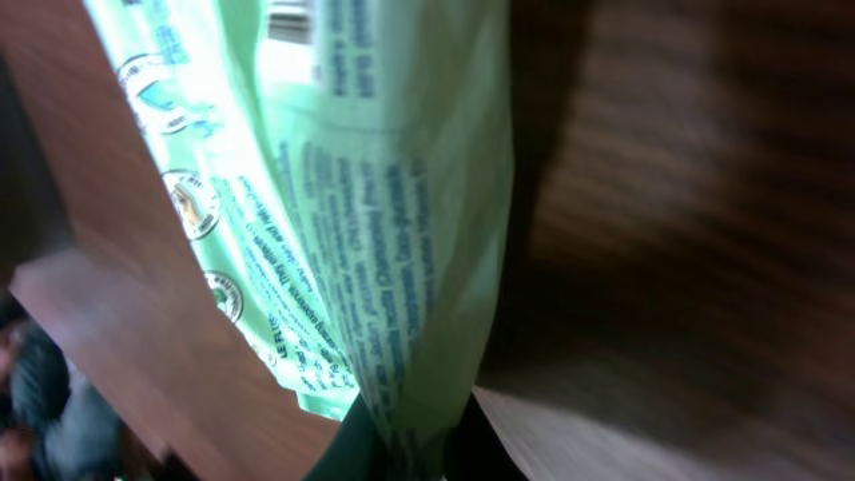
Where does the teal packet at pixel (322, 111) lie vertically with respect to the gripper's line of approach, according to the wrist camera?
a. 2.5 inches up
b. 2.5 inches down
a
does the gripper need to shift left to line up with the teal packet at pixel (322, 111)
a. No
b. Yes
b
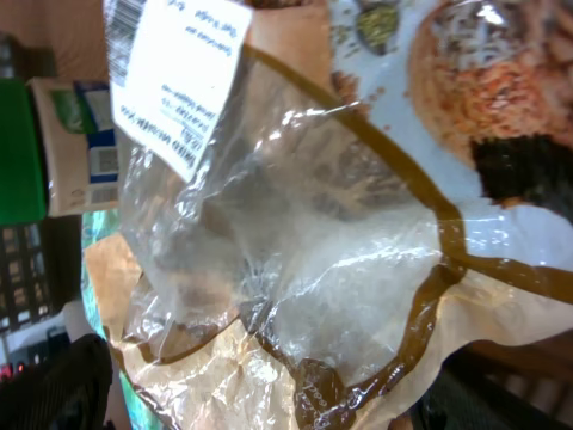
Where does the green ribbed cap at pixel (1, 115) lie vertically with respect to the gripper's line of approach, according to the wrist camera?
a. 1.7 inches up
b. 1.7 inches down
a
does the gripper need to shift left to line up with the green ribbed cap at pixel (1, 115)
a. No
b. Yes
b
